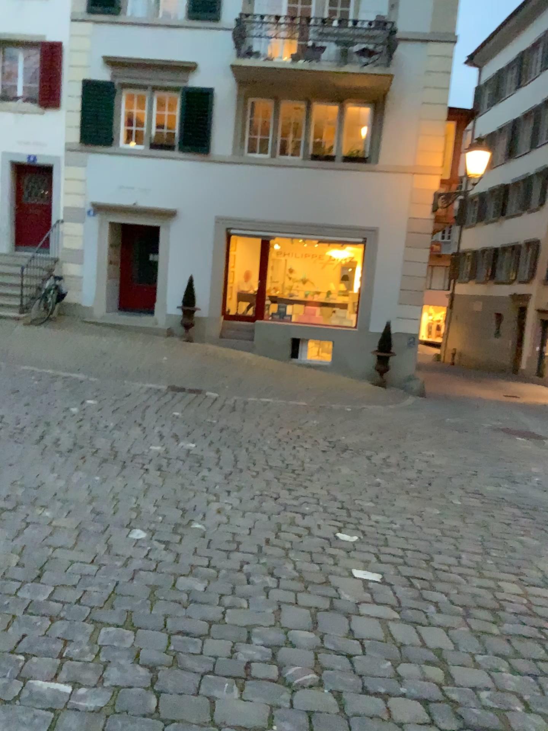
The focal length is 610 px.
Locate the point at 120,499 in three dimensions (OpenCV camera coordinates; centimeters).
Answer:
(-92, 85, 366)

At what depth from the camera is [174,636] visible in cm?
231

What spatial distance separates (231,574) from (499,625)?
4.16ft

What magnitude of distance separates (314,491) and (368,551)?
3.49 feet

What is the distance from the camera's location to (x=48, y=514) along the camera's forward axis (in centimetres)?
326

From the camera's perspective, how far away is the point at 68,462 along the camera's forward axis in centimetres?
418

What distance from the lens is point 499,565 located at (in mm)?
3605

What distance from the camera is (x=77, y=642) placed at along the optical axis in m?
2.18

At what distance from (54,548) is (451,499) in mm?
3115

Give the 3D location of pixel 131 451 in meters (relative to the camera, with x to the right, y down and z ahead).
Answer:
(-1.10, 0.73, 4.74)

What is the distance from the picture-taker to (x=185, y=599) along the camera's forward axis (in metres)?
2.59

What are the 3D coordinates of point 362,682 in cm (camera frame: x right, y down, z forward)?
(33, 118, 221)

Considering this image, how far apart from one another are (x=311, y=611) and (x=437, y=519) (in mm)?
1873

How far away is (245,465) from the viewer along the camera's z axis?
16.1 ft

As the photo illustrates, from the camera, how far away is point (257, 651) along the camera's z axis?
90.6 inches

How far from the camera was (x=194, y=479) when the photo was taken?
4.33 metres
